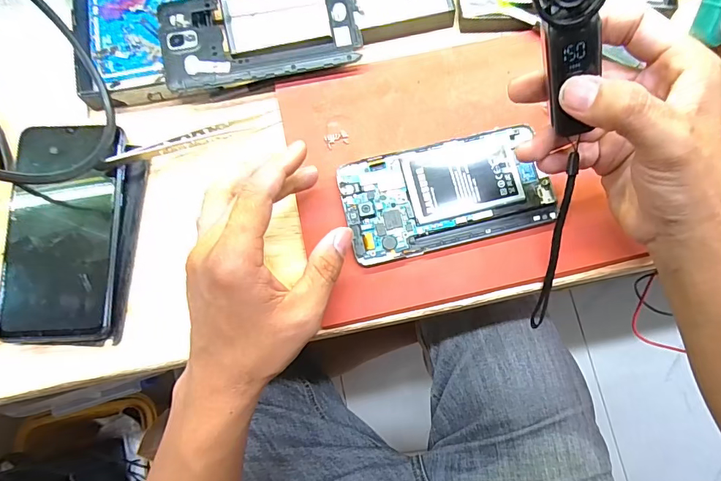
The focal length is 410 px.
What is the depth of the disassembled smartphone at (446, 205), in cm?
29.5
